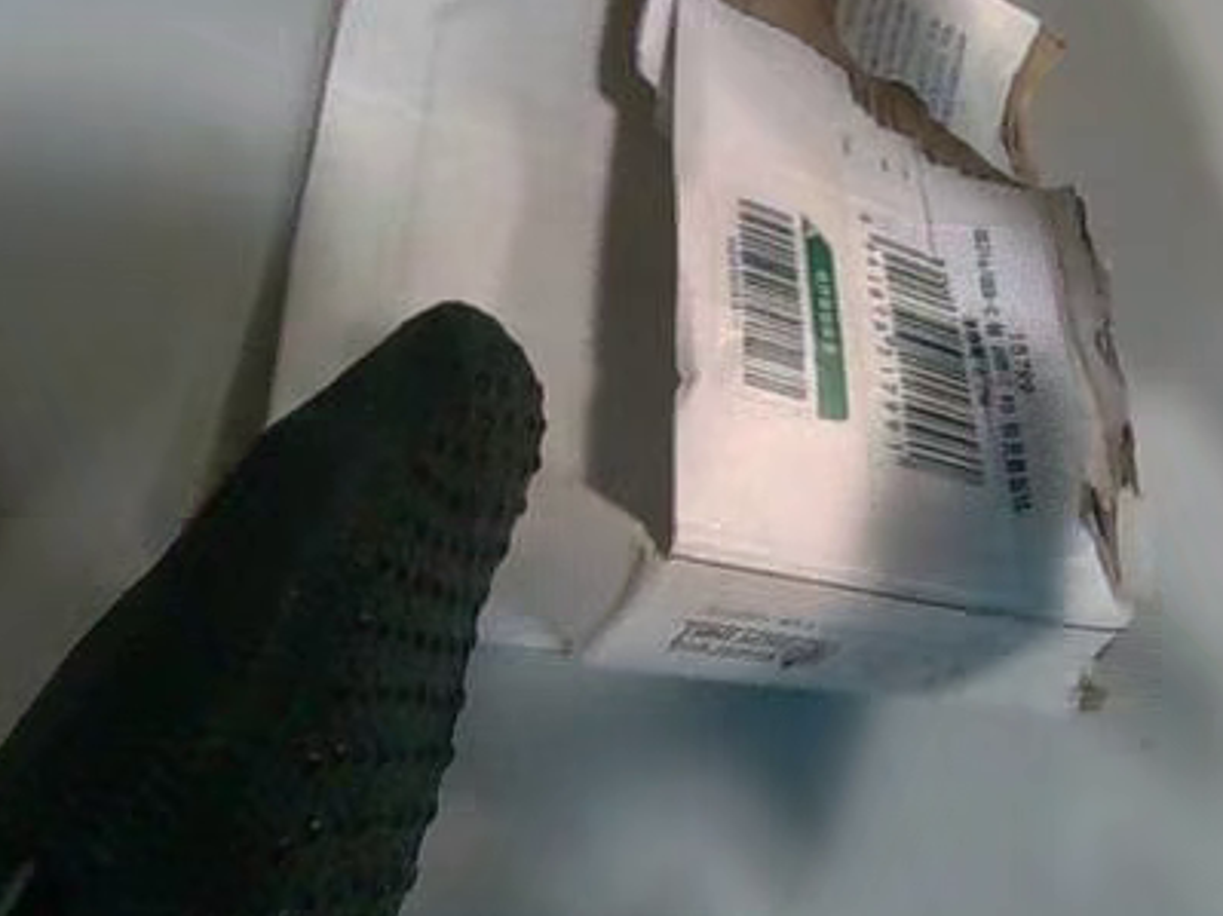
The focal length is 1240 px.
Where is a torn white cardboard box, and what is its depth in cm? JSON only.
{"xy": [881, 494], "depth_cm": 12.4}
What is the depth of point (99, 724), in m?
0.060
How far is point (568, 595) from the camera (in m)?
0.115
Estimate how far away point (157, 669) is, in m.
0.062
